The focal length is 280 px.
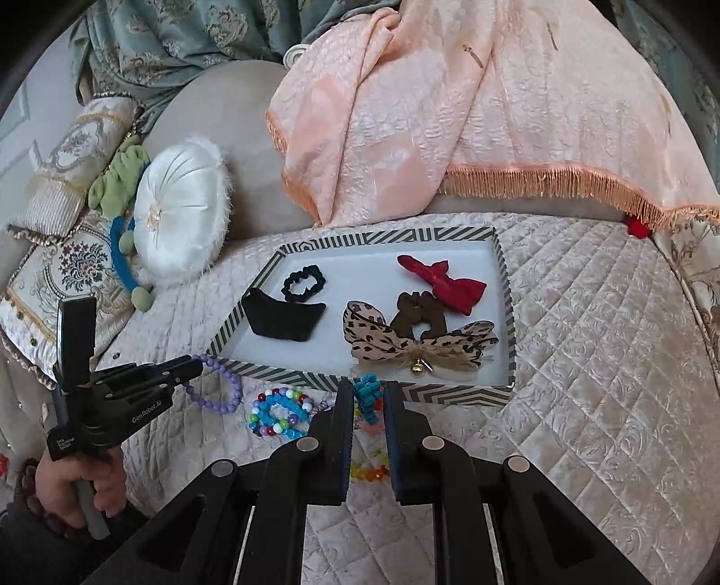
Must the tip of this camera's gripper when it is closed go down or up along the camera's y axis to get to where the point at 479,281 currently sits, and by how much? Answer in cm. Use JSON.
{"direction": "up", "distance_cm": 7.9}

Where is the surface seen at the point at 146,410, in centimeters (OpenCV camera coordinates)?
(-16.0, 6.7, 15.2)

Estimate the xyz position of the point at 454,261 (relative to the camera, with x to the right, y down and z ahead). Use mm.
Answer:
(119, -75, 340)

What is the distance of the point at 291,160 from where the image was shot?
0.44 metres

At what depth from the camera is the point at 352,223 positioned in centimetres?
49.8

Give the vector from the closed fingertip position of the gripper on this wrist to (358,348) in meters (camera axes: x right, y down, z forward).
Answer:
(-0.004, -0.009, 0.125)

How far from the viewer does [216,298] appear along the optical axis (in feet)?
1.54

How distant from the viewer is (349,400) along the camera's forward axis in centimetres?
10.5

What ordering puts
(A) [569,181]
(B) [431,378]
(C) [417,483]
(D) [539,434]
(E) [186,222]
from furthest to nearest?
(E) [186,222], (A) [569,181], (B) [431,378], (D) [539,434], (C) [417,483]

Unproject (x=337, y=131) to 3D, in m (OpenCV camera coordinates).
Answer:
(-0.043, -0.322, 0.397)

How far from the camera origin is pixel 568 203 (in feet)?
1.14

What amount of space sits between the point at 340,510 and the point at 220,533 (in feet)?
0.54

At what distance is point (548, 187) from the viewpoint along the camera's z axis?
32.6 centimetres

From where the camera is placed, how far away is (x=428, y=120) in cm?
32.9

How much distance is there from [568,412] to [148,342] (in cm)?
66.4

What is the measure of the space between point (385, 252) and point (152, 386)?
33.3cm

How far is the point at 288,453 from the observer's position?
7.1cm

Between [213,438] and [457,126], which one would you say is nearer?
[213,438]

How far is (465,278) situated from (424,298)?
0.06 meters

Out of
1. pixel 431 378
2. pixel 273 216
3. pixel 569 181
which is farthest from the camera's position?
pixel 273 216

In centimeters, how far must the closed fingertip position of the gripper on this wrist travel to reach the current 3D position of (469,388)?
9.8

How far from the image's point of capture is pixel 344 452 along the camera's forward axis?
0.257 ft

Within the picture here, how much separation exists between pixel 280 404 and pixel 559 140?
51.2 centimetres

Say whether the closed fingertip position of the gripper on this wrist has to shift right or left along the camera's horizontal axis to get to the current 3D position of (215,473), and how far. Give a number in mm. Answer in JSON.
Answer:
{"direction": "left", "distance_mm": 42}

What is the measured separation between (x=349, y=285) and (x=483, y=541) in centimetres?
33.9

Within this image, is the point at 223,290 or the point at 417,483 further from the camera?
the point at 223,290

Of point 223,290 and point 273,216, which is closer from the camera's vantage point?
point 223,290
